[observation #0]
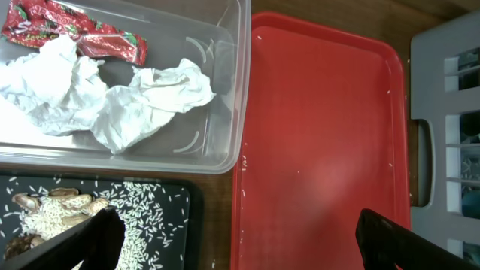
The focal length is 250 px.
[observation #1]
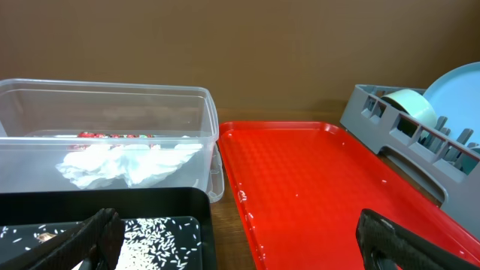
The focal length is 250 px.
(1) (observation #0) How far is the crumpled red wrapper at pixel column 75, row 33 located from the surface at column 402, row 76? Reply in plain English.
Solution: The segment joining the crumpled red wrapper at pixel column 75, row 33 and the surface at column 402, row 76 has a length of 0.482 m.
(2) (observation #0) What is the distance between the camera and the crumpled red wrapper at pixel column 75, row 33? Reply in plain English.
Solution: The crumpled red wrapper at pixel column 75, row 33 appears at a camera distance of 0.253 m.
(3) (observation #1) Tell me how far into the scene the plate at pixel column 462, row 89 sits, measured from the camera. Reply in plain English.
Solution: The image puts the plate at pixel column 462, row 89 at a depth of 0.517 m.
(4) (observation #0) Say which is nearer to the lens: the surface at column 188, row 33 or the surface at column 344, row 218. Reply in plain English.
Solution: Between the surface at column 188, row 33 and the surface at column 344, row 218, the one that comes first in depth is the surface at column 188, row 33.
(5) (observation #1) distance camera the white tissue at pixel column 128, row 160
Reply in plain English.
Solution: The distance between the lens and the white tissue at pixel column 128, row 160 is 0.279 m.
